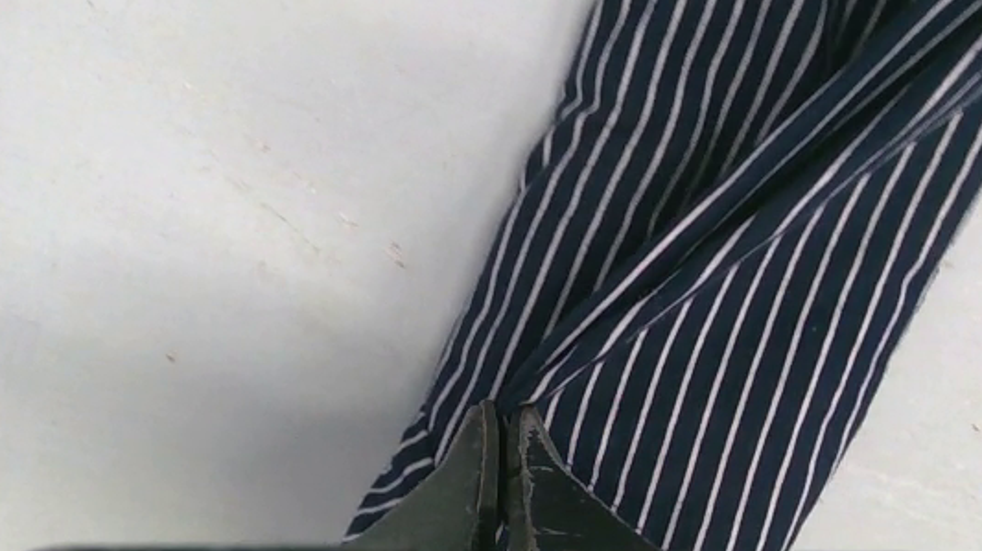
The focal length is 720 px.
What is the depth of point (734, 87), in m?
0.168
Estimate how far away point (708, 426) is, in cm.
17.8
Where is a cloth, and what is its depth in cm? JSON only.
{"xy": [807, 72], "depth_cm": 16.7}
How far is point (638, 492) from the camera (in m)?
0.181
